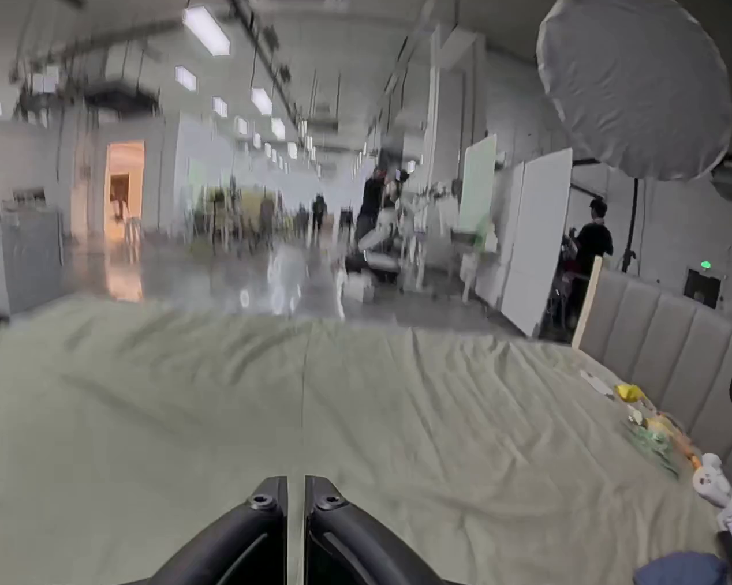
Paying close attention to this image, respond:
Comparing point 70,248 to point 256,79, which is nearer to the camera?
point 70,248

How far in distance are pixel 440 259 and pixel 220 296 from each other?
3.990 metres

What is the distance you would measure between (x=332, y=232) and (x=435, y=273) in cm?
265.9

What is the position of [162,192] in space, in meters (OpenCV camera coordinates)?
(-4.241, -2.330, 5.997)

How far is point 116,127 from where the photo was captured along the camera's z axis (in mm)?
5283

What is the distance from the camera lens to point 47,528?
0.158 m

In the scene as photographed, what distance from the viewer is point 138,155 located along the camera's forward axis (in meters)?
5.634

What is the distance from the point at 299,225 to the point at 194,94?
12.876 ft

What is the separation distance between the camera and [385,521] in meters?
0.320

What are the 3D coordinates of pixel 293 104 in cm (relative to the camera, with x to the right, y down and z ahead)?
(-142.5, -433.9, 668.6)

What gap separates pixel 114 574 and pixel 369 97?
27.673 feet

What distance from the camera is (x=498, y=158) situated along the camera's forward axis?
3.894 m

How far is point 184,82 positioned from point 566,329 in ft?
27.421

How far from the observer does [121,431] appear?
34.1 centimetres

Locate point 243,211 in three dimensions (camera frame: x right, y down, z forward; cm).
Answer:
(-228.4, -161.4, 591.9)

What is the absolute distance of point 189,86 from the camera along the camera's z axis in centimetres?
570.6

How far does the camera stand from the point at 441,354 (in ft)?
2.930

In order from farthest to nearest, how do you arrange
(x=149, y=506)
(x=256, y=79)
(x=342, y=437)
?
(x=256, y=79) > (x=342, y=437) > (x=149, y=506)

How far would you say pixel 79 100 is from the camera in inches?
171.94

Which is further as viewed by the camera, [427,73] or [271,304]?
[427,73]

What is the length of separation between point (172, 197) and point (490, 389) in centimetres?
732.2

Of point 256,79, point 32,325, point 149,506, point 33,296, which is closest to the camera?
point 149,506
